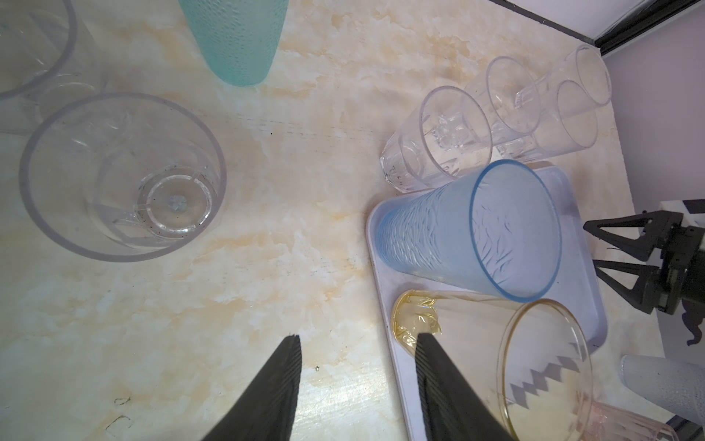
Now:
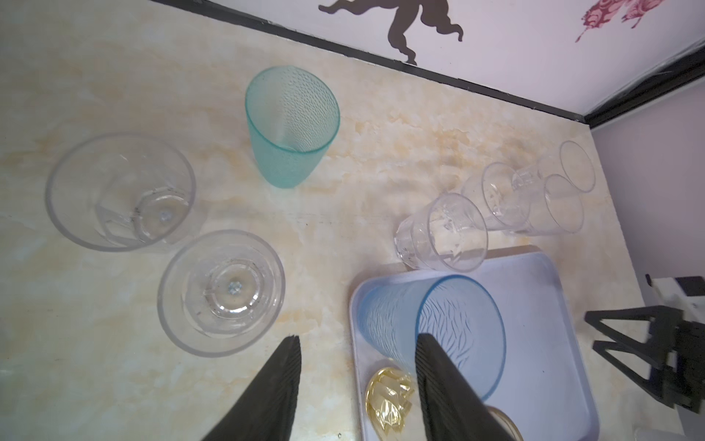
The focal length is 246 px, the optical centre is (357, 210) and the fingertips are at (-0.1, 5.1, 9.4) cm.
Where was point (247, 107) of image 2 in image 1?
out of view
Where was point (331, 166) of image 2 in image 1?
[301, 65]
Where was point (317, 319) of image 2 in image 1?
[287, 244]
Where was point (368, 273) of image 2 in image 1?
[349, 195]
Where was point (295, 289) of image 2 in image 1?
[258, 208]
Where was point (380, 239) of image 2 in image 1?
[364, 157]
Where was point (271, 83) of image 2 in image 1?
out of view
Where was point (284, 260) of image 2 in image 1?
[241, 173]
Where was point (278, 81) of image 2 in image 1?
out of view
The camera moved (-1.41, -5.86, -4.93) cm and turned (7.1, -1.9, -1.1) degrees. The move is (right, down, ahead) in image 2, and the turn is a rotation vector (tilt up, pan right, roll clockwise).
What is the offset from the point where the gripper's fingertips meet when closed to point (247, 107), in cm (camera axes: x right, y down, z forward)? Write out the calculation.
In image 1: out of view, so can't triangulate
Depth by eye ≈ 20.0 cm
Right of the camera ≈ -8.9 cm
Down from the camera ≈ -7.8 cm
Offset = (right, down, depth) - fingertips = (-8.9, -7.8, 20.0) - (-0.1, 5.1, 9.4) = (-8.8, -12.9, 10.6) cm
Would the fingertips close on that exact spot? no
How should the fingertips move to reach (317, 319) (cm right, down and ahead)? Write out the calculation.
In image 1: (287, 244)
Lens distortion: small, but non-square pixels can throw off triangulation
Depth by eye ≈ 28.2 cm
Right of the camera ≈ -4.5 cm
Down from the camera ≈ 11.8 cm
Offset = (right, down, depth) - fingertips = (-4.5, 11.8, 28.2) - (-0.1, 5.1, 9.4) = (-4.4, 6.7, 18.8) cm
Would the fingertips close on that exact spot? no
